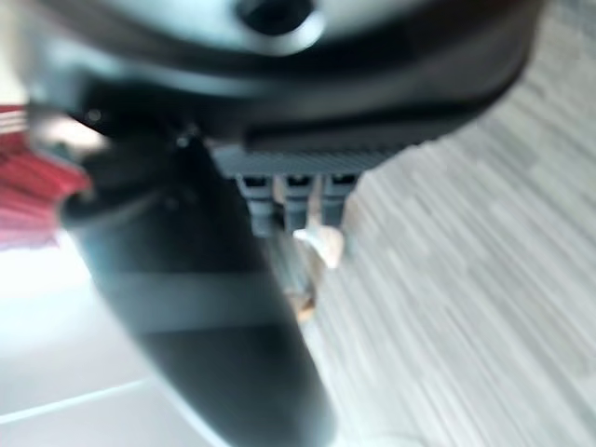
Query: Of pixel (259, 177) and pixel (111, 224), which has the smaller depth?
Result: The nearer one is pixel (111, 224).
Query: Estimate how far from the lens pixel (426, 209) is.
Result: Close to 85.5 centimetres.
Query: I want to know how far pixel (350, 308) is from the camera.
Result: About 131.5 centimetres.
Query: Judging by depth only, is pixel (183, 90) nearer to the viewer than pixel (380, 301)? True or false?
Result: true
